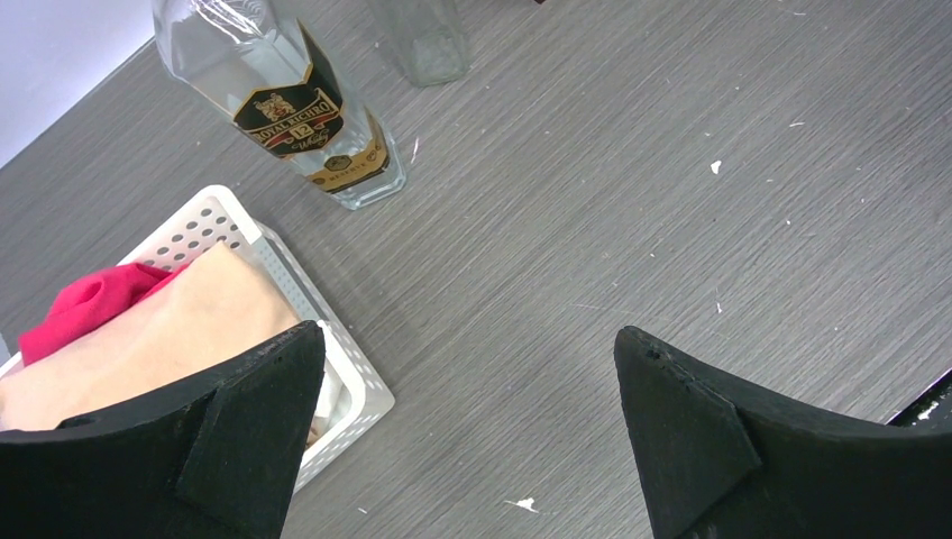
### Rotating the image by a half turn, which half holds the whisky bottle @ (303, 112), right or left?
right

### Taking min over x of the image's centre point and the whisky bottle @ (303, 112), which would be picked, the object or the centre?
the object

